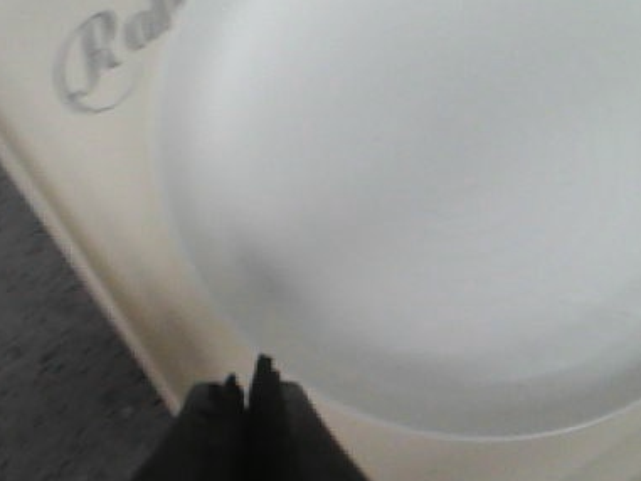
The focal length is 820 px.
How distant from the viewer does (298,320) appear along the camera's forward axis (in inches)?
10.11

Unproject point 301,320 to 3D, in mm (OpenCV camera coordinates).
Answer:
(-6, 25, 257)

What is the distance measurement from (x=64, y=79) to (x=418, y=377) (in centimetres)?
15.4

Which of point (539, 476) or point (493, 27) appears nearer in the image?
point (539, 476)

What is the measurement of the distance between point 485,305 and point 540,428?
40 mm

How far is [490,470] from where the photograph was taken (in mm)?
246

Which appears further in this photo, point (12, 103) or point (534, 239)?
point (12, 103)

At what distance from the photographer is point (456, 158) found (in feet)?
0.870

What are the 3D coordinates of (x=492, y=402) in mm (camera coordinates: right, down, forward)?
(49, 47, 242)

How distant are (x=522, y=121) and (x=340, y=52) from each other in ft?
0.203

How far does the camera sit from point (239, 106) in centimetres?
27.3

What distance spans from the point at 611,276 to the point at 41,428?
18.2cm

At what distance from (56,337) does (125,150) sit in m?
0.066

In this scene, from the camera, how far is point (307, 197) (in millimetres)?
265

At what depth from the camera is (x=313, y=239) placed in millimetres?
262

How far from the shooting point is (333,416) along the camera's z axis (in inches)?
9.94

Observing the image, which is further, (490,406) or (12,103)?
(12,103)

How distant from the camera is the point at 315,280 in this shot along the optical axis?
0.260 meters

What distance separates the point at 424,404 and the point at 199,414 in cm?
14.8

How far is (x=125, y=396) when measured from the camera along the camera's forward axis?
0.850ft

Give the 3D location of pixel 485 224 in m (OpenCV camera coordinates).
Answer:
(0.051, -0.005, 0.260)
